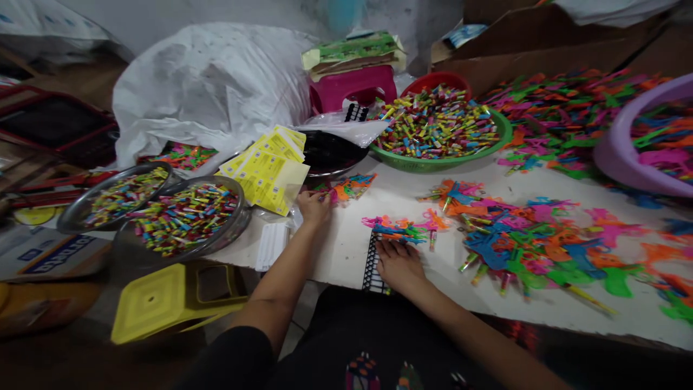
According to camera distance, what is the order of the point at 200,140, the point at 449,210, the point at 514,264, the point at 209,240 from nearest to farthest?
the point at 514,264
the point at 209,240
the point at 449,210
the point at 200,140

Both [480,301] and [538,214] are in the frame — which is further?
[538,214]

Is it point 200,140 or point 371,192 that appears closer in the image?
point 371,192

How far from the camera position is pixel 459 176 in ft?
1.67

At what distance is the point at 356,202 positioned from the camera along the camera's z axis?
1.637 feet

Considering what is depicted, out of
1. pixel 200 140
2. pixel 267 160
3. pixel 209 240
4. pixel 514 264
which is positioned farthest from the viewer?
pixel 200 140

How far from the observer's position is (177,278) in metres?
0.71

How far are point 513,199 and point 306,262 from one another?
1.782 ft

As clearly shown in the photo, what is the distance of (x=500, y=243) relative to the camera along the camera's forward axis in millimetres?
336

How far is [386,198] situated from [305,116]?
0.54m

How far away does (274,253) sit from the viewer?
1.349ft

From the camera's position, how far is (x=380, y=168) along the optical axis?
560 mm

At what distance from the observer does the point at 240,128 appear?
2.040ft

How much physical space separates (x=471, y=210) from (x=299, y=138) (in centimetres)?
50.9

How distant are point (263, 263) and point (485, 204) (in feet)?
1.85

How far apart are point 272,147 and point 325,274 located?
498mm

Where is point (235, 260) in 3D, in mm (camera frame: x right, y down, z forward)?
(-267, 224, 444)

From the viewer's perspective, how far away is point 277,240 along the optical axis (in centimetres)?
43.2

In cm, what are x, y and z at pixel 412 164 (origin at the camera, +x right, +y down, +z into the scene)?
(18.7, -10.3, 43.5)

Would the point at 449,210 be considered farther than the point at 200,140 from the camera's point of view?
No

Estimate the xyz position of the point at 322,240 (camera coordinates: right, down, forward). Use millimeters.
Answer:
(-44, 156, 445)

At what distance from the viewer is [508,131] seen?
405mm

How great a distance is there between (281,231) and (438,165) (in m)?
0.46
